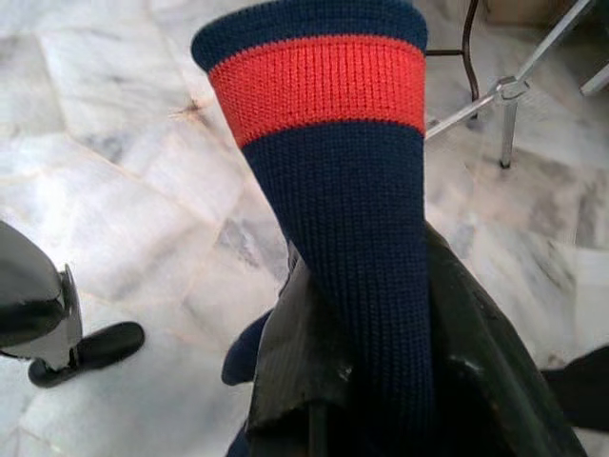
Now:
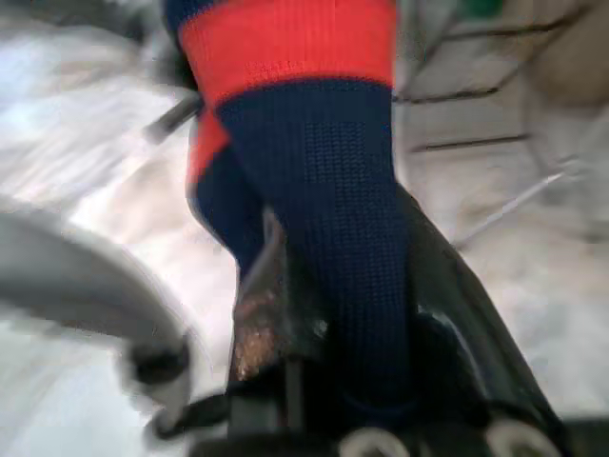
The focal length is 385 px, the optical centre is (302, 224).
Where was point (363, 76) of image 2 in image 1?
moved
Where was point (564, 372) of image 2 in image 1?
hidden
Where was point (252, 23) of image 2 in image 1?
moved
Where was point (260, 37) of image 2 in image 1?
moved
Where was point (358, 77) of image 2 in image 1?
moved
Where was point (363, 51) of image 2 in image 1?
moved
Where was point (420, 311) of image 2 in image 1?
on the gripper
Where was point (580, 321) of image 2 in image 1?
[486, 245]
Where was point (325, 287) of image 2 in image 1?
on the gripper
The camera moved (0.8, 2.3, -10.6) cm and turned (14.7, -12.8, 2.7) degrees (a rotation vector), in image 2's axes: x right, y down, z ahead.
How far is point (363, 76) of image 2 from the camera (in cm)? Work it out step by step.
Match in image 1: it moved, so can't triangulate
Depth ~ 6.2 cm
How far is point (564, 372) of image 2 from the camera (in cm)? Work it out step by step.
Match in image 1: hidden, so can't triangulate
Depth ~ 83.7 cm
